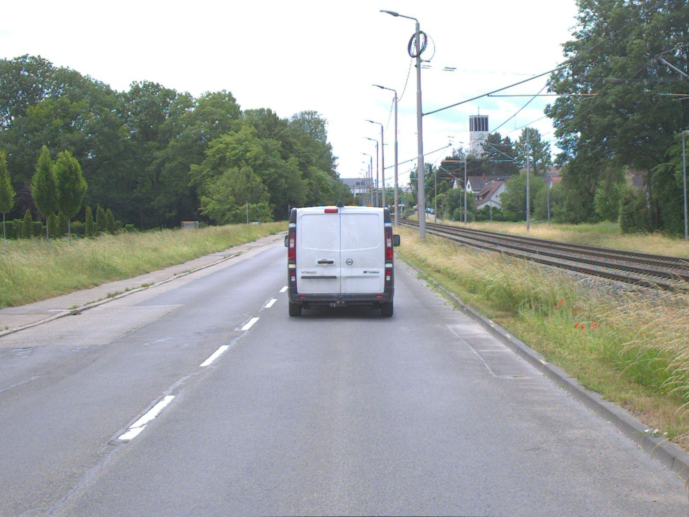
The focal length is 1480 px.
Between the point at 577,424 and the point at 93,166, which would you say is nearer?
the point at 577,424

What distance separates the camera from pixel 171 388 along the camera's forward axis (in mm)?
14704

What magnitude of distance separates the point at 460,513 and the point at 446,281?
30.5 m

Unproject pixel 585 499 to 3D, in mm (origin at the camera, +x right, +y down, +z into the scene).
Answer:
(1418, 1404, 8656)

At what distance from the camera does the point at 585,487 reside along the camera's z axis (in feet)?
29.6

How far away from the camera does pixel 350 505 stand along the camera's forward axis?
8.43m

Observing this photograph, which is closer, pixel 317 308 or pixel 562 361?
pixel 562 361

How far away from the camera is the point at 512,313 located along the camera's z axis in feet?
79.0

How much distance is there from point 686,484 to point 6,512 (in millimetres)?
4049

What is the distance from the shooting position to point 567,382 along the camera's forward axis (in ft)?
48.7

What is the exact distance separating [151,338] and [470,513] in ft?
45.9

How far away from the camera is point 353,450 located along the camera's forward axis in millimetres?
10539

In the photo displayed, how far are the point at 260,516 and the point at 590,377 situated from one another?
6.82 meters

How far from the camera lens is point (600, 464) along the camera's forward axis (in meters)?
9.97

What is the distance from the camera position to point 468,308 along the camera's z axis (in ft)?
94.1

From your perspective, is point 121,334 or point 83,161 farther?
point 83,161

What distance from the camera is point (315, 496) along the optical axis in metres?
8.66

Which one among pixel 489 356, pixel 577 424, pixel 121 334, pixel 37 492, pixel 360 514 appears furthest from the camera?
pixel 121 334

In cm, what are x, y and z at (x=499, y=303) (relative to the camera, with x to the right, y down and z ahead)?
(281, 81, 2664)

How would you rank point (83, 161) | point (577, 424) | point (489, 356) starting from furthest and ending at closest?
point (83, 161)
point (489, 356)
point (577, 424)

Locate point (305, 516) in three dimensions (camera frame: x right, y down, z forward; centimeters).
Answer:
(-22, 141, 811)

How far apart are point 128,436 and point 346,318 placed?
14.5 metres

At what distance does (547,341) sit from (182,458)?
31.5 feet
